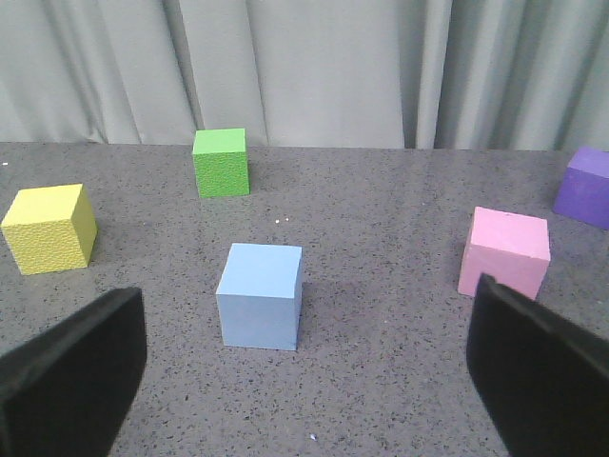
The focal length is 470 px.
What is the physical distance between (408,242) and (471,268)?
0.303 ft

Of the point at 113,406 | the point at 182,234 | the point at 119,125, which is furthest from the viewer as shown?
the point at 119,125

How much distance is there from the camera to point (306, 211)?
0.542 meters

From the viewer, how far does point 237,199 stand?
0.566 m

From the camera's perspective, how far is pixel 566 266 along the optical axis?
462 mm

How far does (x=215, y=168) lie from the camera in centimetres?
54.5

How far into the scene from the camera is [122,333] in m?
0.091

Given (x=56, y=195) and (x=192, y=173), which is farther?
(x=192, y=173)

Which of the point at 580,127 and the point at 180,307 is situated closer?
the point at 180,307

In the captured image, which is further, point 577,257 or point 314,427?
point 577,257

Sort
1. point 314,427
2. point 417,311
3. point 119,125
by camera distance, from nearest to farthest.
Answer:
point 314,427 < point 417,311 < point 119,125

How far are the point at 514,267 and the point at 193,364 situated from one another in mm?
275

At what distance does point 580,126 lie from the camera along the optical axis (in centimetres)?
67.3

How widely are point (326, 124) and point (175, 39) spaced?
0.228m

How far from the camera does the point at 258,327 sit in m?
0.368

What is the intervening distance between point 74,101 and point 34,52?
0.075 m

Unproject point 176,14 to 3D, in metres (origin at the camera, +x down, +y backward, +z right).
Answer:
(-0.240, -0.587, -0.161)

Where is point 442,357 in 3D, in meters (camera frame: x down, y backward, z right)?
(0.120, -0.375, 0.109)

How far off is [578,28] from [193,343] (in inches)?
22.56

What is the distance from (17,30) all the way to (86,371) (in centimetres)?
66.2

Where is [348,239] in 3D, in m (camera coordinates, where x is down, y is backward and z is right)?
(0.035, -0.501, 0.047)

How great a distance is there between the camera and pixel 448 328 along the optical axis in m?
0.398

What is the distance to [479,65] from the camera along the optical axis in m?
0.618
